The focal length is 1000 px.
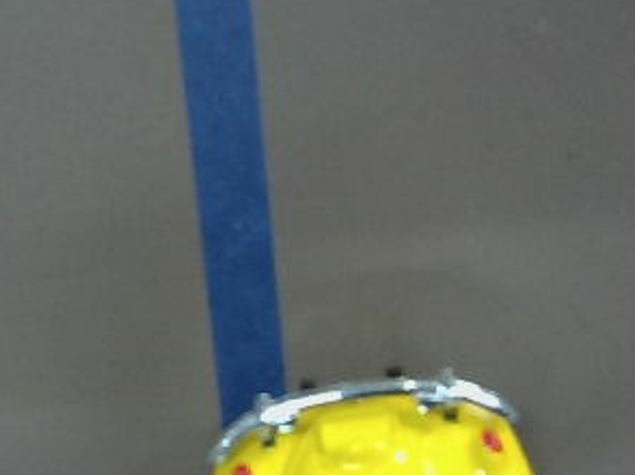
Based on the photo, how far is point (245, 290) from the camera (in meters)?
0.14

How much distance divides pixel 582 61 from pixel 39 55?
73 millimetres

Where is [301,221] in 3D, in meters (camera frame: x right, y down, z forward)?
(-0.002, -0.002, 0.140)

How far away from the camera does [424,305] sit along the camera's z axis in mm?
143

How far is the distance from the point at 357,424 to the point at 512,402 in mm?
32

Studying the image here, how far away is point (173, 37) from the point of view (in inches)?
5.33

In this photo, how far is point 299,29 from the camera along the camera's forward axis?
5.34 inches

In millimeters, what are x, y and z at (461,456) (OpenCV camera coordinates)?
(18, 27, 121)

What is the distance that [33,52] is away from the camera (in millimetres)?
135

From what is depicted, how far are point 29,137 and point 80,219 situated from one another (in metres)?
0.01

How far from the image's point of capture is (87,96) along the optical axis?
13.7 centimetres

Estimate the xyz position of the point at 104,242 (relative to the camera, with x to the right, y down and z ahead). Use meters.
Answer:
(-0.030, 0.001, 0.140)

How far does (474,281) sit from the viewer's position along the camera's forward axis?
0.14 meters

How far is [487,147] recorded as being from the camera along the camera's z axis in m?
0.14

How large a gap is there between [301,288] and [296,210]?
0.037 feet

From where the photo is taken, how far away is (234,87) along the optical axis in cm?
13.7

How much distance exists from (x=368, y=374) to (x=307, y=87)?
0.137 feet

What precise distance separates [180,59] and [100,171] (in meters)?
0.02
